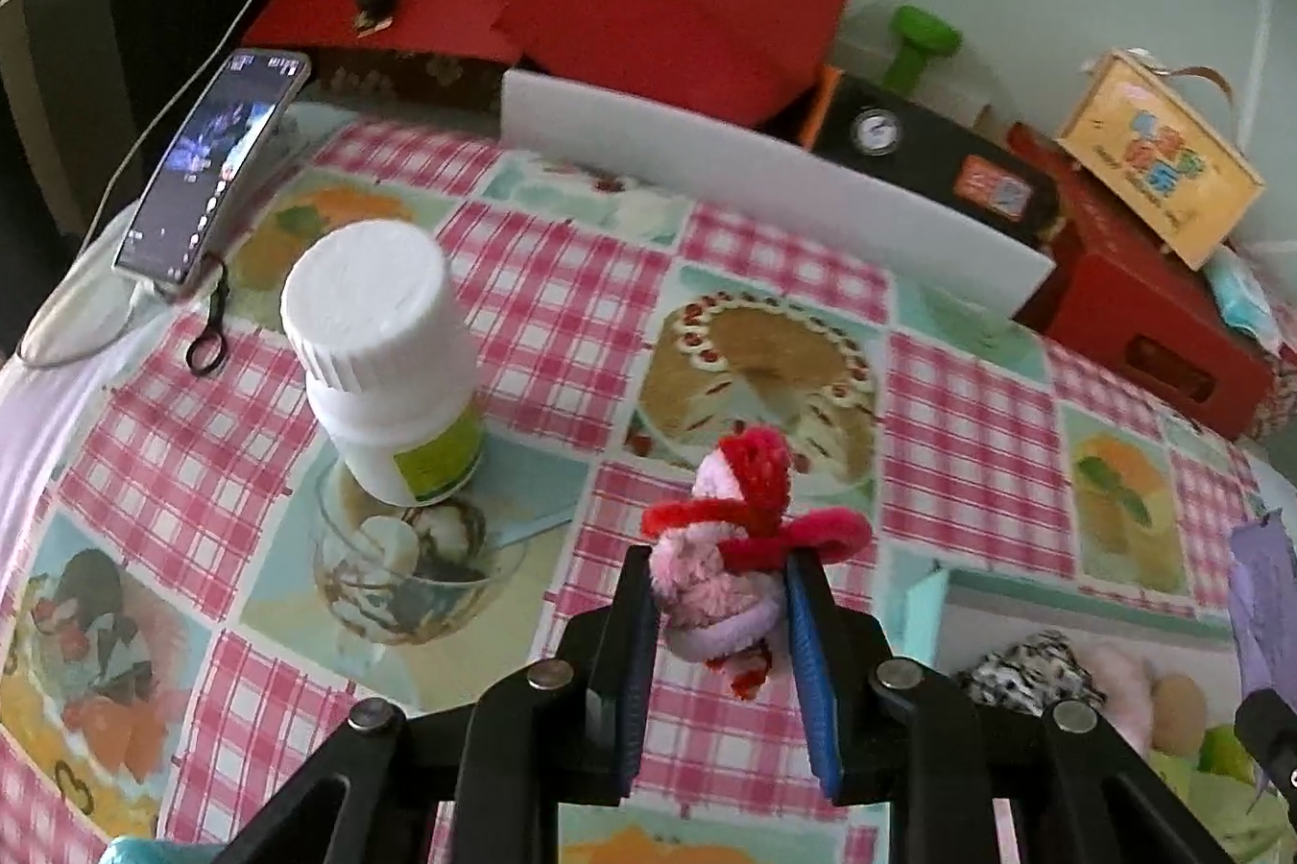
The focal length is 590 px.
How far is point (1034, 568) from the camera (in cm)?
25.7
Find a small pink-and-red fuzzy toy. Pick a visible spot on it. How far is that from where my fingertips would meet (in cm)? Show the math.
Where the fingertips would meet: at (714, 568), depth ≈ 13.1 cm
Small pink-and-red fuzzy toy: at (726, 540), depth ≈ 10.7 cm
Forward = object depth - fingertip depth = 10.7 - 13.1 = -2.4 cm
Right of the fingertips ≈ 0.2 cm
Down from the fingertips ≈ -1.2 cm
Total distance = √(forward² + right² + down²) = √((-2.4)² + 0.2² + (-1.2)²) = 2.7 cm
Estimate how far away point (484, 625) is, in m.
0.189
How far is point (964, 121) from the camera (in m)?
0.565
